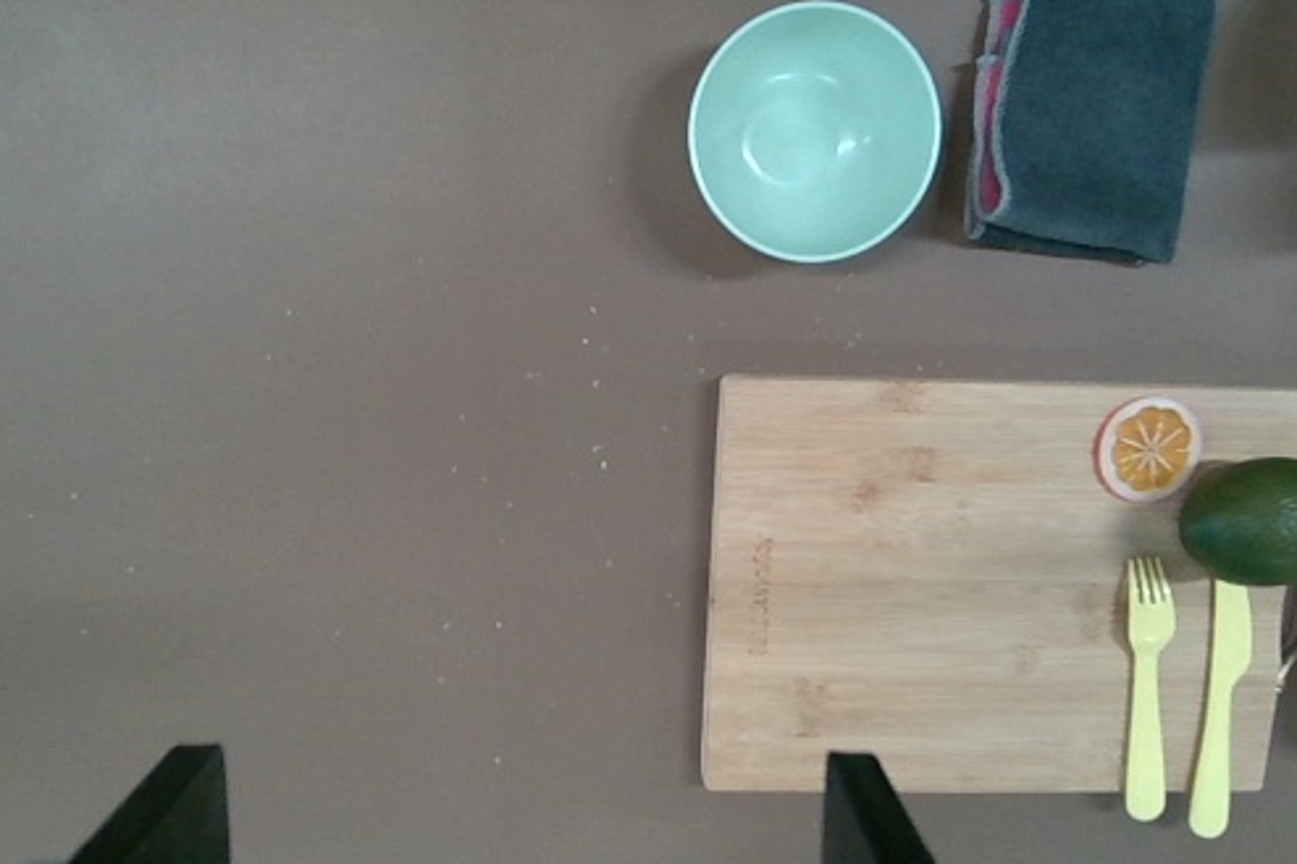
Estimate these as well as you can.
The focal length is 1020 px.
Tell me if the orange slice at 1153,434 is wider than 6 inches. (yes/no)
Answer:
no
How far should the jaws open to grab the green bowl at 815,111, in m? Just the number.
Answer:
0.118
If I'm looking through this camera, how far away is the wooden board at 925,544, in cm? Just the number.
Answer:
55.7
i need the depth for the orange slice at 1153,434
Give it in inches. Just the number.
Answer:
21.5
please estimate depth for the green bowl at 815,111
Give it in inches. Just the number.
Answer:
20.3
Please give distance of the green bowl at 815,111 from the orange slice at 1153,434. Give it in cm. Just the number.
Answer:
25.4
